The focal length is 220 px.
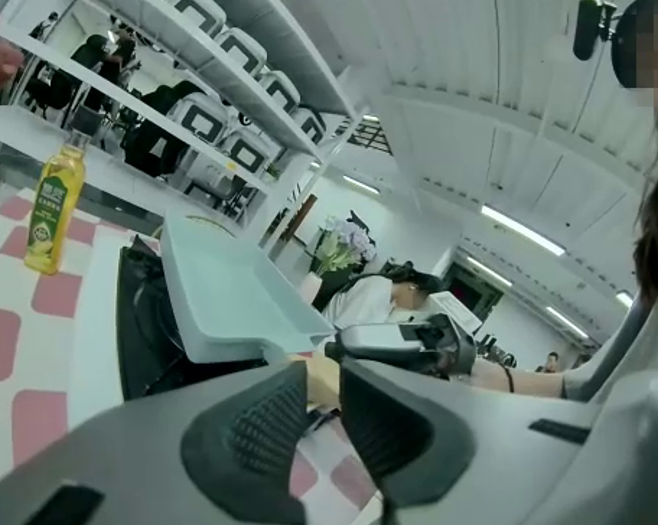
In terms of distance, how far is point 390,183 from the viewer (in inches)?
189.32

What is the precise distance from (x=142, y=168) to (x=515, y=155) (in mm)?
3507

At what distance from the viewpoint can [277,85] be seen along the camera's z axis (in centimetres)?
106.3

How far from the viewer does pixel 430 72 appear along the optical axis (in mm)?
1588

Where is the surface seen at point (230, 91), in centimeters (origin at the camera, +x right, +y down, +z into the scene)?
(-62.1, -108.0, 108.7)

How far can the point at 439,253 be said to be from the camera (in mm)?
4221

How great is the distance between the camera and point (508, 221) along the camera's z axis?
7.566ft

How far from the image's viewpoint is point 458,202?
3.332m

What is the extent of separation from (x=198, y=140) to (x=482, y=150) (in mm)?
2811

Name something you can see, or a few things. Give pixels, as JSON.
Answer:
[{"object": "pan", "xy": [230, 292]}]

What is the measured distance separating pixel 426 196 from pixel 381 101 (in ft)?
7.430

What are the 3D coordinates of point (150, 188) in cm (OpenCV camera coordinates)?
(-104.2, -43.1, 102.3)

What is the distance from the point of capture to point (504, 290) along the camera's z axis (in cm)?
428.8

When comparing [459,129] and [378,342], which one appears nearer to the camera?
[378,342]

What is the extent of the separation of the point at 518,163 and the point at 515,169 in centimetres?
11.4

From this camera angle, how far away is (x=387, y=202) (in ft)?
15.979

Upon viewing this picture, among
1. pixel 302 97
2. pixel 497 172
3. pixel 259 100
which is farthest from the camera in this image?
pixel 497 172

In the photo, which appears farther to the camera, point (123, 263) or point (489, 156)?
point (489, 156)
